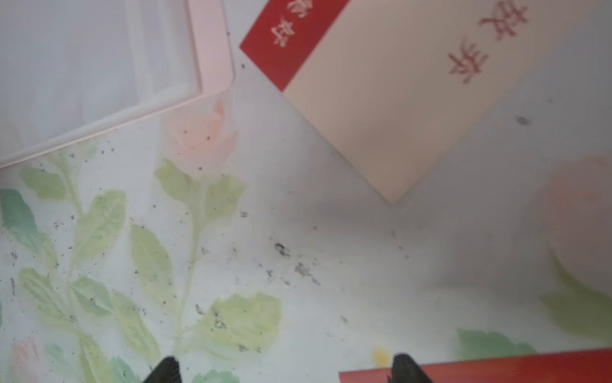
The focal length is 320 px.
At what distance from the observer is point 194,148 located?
6.02 inches

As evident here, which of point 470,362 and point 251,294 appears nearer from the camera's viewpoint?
point 470,362

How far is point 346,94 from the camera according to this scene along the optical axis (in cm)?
12.7

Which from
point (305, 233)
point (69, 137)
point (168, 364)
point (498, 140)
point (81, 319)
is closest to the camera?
point (168, 364)

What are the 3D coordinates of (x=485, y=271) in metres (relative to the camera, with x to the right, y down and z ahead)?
(0.064, 0.027, 0.120)

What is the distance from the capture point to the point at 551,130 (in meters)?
0.109

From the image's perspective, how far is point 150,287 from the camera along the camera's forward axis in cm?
17.2

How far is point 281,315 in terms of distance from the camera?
0.148m

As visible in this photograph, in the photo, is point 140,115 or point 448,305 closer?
point 448,305

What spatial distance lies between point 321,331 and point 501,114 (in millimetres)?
106

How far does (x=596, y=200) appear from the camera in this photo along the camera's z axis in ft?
0.353

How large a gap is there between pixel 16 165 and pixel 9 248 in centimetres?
5.9

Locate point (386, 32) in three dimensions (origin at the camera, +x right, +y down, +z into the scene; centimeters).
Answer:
(3.0, -5.5, 12.0)

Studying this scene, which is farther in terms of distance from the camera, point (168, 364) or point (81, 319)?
point (81, 319)

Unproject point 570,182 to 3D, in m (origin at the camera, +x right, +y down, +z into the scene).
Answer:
(0.085, -0.003, 0.109)

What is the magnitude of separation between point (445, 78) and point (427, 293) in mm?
75

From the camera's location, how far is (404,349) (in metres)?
0.132

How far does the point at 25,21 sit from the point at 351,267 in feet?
0.715

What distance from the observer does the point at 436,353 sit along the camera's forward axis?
5.04 inches

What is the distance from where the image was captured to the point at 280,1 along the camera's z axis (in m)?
0.132

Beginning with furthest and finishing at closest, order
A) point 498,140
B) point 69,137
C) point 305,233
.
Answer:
point 69,137 > point 305,233 > point 498,140

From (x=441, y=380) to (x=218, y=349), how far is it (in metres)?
0.105

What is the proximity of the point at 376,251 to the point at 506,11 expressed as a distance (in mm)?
89
